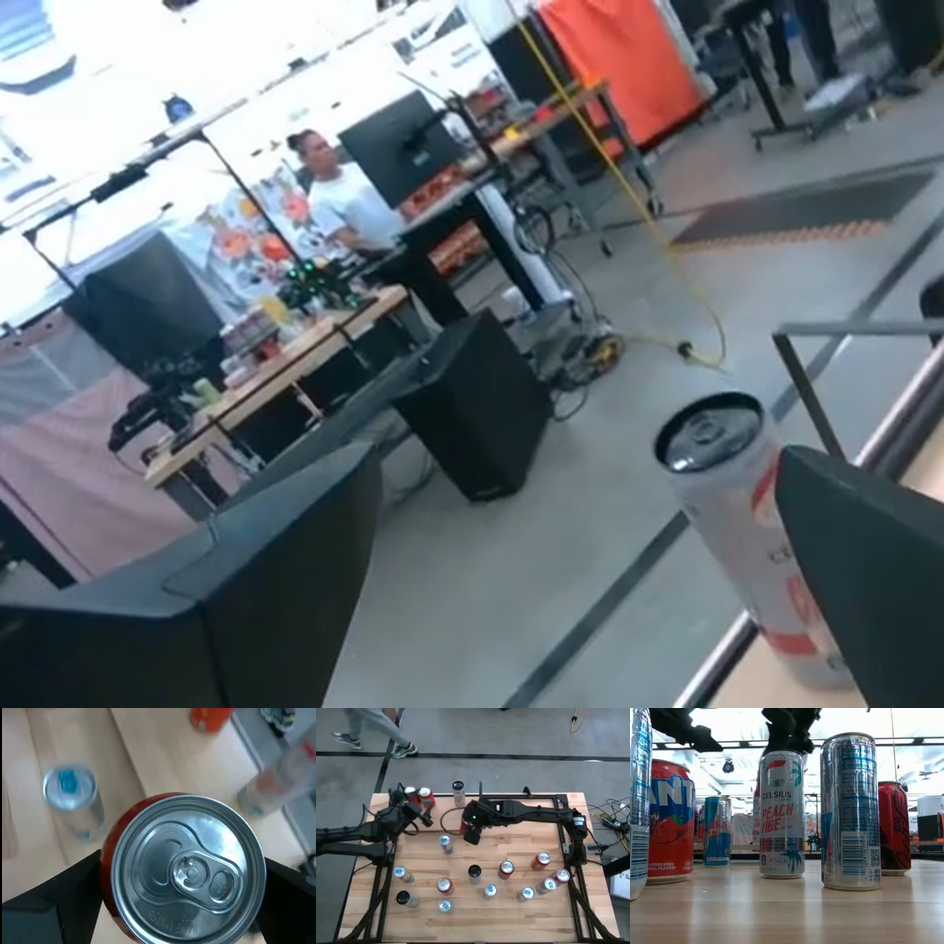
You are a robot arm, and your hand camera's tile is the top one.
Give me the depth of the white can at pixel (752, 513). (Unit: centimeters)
Approximately 26.7 centimeters.
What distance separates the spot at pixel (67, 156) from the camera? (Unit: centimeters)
407.0 centimeters.
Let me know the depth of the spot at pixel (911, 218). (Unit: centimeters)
Roughly 245.5 centimeters from the viewpoint.
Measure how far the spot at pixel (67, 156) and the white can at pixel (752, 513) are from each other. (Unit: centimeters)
Estimated: 476.7 centimeters.
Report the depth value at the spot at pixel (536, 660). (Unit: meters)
Approximately 1.697 meters.
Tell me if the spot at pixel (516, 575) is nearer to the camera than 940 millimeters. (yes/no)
no
